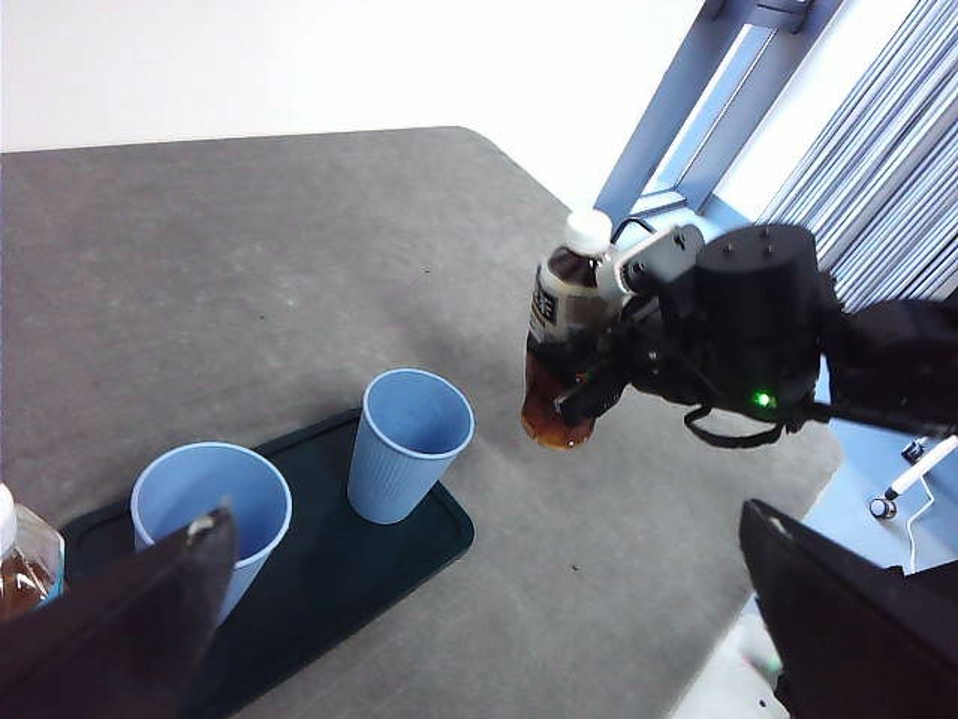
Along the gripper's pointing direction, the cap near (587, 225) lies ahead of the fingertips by 38 centimeters.
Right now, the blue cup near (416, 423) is 43 centimeters from the gripper tips.
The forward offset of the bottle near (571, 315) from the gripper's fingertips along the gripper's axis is 38 centimeters.
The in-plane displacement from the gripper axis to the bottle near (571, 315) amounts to 6 centimeters right and 7 centimeters down.
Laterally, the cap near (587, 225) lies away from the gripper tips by 7 centimeters right.
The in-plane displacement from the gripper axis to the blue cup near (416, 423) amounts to 6 centimeters left and 17 centimeters down.
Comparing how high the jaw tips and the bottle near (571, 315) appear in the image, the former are lower.
